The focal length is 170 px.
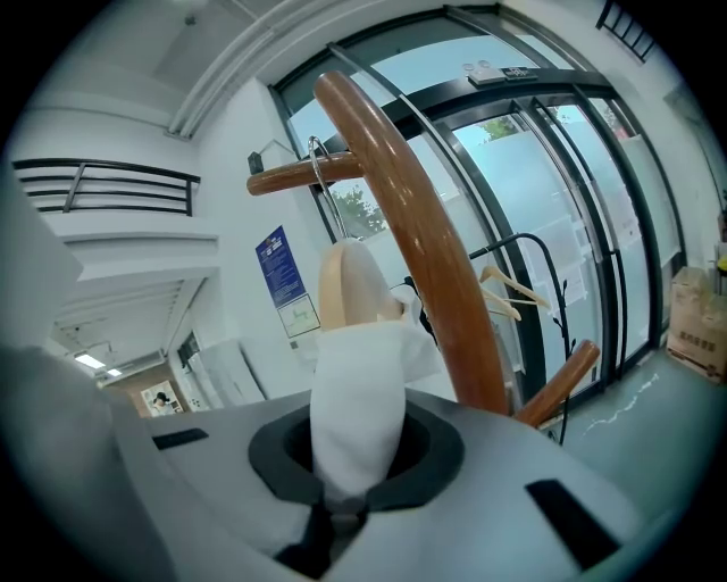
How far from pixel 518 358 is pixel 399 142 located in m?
1.410

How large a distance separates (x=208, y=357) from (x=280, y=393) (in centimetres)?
64.6

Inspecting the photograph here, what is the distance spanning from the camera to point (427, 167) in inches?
37.77

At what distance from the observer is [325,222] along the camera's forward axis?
1.143 m

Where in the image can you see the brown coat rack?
(426, 249)

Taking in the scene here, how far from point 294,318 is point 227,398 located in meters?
0.920

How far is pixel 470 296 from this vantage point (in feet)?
0.240

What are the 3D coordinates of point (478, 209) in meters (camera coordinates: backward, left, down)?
(-0.829, -0.666, -0.499)

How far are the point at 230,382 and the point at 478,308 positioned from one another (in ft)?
5.511

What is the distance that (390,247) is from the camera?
43.65 inches

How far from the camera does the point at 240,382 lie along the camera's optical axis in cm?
116.8

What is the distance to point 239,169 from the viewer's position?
1.033 meters

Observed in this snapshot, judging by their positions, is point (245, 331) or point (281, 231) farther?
point (245, 331)

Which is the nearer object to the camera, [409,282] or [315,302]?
[409,282]

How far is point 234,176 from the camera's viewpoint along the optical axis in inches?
41.71

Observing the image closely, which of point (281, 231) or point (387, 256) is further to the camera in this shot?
point (387, 256)

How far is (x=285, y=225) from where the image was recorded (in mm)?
944

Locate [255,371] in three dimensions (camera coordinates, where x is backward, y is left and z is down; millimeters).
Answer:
(-1299, 959, 665)
